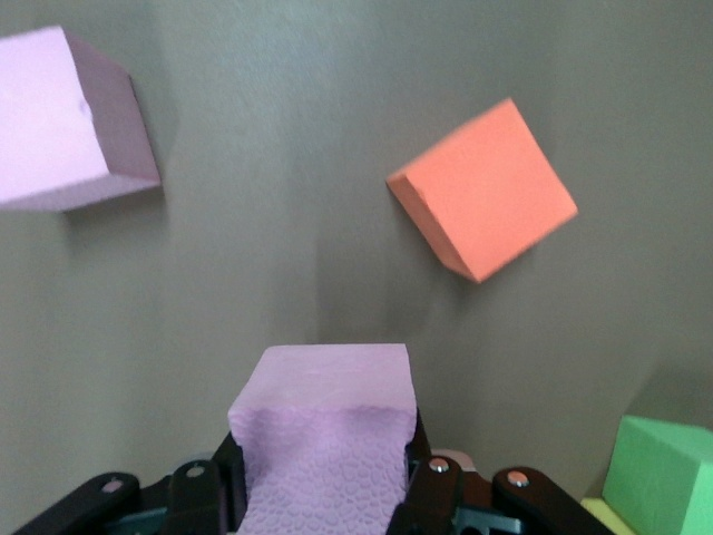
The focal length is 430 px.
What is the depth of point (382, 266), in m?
0.26
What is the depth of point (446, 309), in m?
0.27
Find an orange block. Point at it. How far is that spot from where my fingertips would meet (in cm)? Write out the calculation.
Where the fingertips would meet: pixel (330, 426), depth ~ 16.4 cm
Orange block: pixel (485, 190), depth ~ 19.6 cm
Ahead = object depth - fingertip depth = 19.6 - 16.4 = 3.2 cm
Right of the fingertips ~ 6.8 cm
Down from the fingertips ~ -9.6 cm
Straight-line distance = sqrt(ahead**2 + right**2 + down**2) = sqrt(3.2**2 + 6.8**2 + (-9.6)**2) = 12.2 cm
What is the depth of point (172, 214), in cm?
24.7
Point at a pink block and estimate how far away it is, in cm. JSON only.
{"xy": [323, 447], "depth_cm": 12.8}
